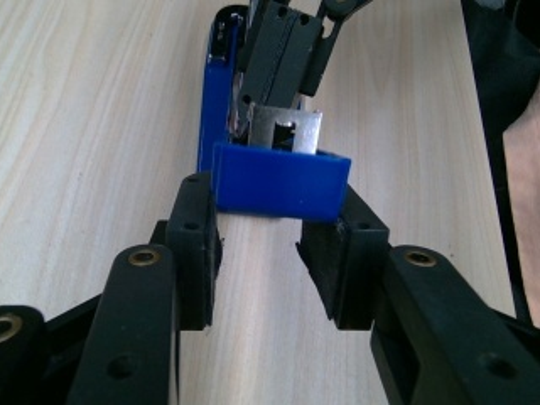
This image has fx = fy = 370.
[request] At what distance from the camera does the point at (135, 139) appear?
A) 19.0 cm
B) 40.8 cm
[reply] A)
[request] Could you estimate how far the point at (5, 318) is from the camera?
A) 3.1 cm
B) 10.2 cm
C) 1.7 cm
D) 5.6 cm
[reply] D)
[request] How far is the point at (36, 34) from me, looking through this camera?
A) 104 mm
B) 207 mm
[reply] B)
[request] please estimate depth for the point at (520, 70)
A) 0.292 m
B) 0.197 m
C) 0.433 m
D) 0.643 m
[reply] A)
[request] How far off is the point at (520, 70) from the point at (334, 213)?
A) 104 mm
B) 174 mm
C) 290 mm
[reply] C)
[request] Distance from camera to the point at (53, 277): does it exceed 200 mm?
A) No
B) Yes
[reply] A)
